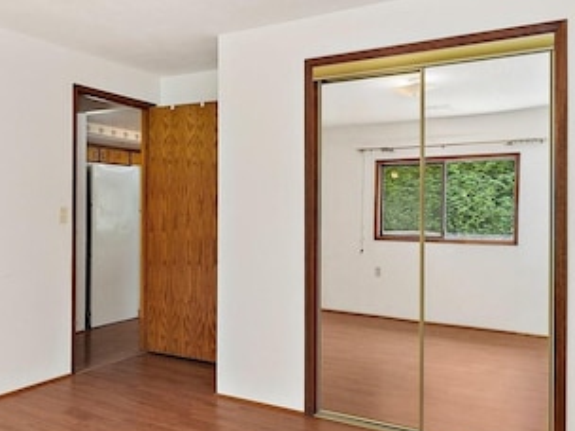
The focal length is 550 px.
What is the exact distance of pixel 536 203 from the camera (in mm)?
3100

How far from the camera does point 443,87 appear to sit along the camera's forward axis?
3.31 metres

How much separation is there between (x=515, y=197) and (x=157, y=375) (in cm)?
287

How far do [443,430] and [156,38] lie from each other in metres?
3.17

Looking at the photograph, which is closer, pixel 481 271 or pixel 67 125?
pixel 481 271

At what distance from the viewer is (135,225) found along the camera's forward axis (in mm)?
6432

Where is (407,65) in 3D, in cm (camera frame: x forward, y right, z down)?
(334, 68, -88)

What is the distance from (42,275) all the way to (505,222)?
3127mm

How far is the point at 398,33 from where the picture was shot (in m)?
3.34

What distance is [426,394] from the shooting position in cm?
369

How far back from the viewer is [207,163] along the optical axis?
463cm

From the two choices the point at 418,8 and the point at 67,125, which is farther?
the point at 67,125

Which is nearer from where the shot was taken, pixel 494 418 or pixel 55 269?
pixel 494 418

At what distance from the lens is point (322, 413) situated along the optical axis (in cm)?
358

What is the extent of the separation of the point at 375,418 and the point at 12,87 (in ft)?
10.7

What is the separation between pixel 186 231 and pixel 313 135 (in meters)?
1.67

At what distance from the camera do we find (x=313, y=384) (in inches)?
141

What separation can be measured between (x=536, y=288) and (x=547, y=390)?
1.79 ft

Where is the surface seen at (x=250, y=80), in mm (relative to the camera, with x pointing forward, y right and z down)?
(3811, -268, -928)

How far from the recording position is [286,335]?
3667 mm

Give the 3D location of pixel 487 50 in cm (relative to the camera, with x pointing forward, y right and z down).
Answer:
(315, 106, -89)
